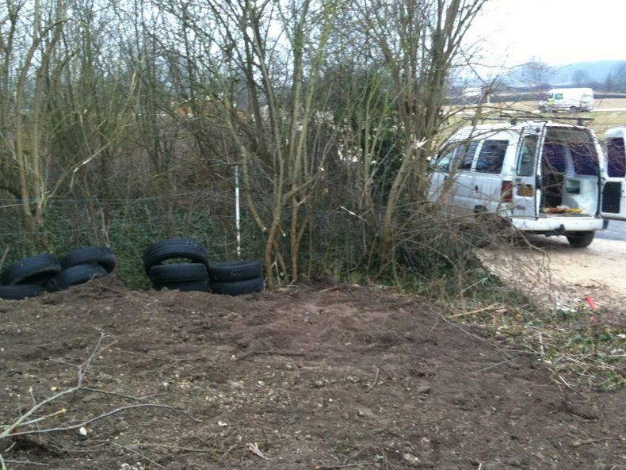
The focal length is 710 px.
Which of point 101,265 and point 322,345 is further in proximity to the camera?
point 101,265

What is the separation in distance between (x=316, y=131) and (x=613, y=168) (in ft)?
20.4

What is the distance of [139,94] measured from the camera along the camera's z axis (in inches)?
463

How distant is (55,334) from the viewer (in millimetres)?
6517

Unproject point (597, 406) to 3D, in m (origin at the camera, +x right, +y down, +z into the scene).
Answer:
(2.39, 1.45, 6.00)

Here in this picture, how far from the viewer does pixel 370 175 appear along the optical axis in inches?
406

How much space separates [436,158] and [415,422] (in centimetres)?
592

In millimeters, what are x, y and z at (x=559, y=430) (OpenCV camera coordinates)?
(1909, 1515, 5503)

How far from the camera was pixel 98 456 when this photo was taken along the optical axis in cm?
451

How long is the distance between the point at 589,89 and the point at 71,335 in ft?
26.2

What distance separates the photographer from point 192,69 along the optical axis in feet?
35.6

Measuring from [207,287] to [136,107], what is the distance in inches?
176

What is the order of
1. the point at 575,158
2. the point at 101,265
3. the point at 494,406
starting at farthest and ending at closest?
the point at 575,158, the point at 101,265, the point at 494,406

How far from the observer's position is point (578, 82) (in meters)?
10.9

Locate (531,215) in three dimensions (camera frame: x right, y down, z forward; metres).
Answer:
(3.35, -0.29, 10.95)

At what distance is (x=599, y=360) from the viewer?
7.04 metres

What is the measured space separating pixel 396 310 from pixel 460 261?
1995 millimetres

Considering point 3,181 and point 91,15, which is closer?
point 3,181

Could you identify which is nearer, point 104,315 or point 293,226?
point 104,315

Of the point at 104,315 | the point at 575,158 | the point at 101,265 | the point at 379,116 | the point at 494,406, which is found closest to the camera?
the point at 494,406

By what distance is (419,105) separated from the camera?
34.6 feet

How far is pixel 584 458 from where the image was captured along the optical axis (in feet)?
16.8

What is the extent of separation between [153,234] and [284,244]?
1877 mm
